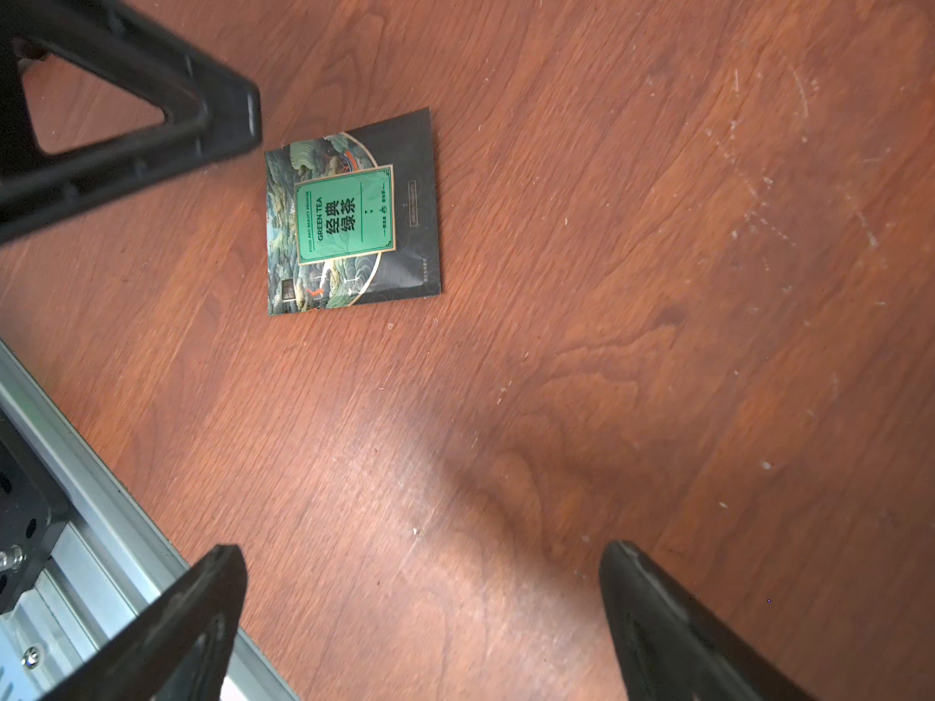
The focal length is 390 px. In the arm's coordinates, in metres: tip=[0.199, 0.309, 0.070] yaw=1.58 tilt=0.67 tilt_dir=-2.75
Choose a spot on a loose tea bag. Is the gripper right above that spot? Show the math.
Loose tea bag: at (353, 213)
Spot straight below the gripper: (473, 506)
Offset right in the image ≈ -0.055 m
Offset up in the image ≈ 0.121 m
Image right, in the arm's axes = (cos(yaw), sin(yaw)) = (cos(1.58), sin(1.58)) = (-0.009, 1.000)
Image up, in the arm's axes = (-sin(yaw), cos(yaw)) = (-1.000, -0.009)
Move = offset right × image right + offset up × image up = -0.055 × (-0.009, 1.000) + 0.121 × (-1.000, -0.009) = (-0.121, -0.056) m
Goal = tip + move = (0.199, 0.309) + (-0.121, -0.056) = (0.078, 0.253) m
Length of the move = √((-0.121)² + (-0.056)²) = 0.133 m
Lined up (within 0.02 m)? 0.133 ≥ 0.02, so no
